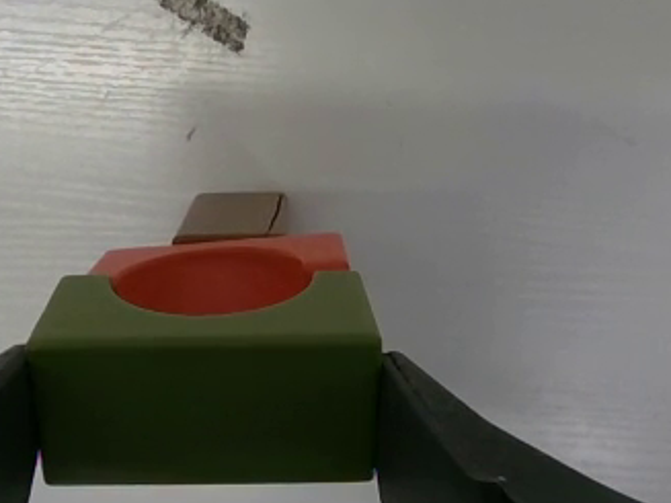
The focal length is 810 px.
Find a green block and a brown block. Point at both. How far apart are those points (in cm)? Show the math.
Green block: pixel (257, 395), depth ≈ 13.4 cm
Brown block: pixel (216, 214), depth ≈ 23.1 cm
Gap in the image plane ≈ 3.7 cm
Depth gap = 23.1 - 13.4 = 9.7 cm
Straight-line distance = √(gap in the image plane² + depth gap²) = √(3.7² + 9.7²) = 10.4 cm
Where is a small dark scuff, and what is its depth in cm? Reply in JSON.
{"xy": [185, 3], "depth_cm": 24.3}
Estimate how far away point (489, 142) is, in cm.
24.9
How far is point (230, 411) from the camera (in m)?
0.135
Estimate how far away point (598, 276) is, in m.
0.258
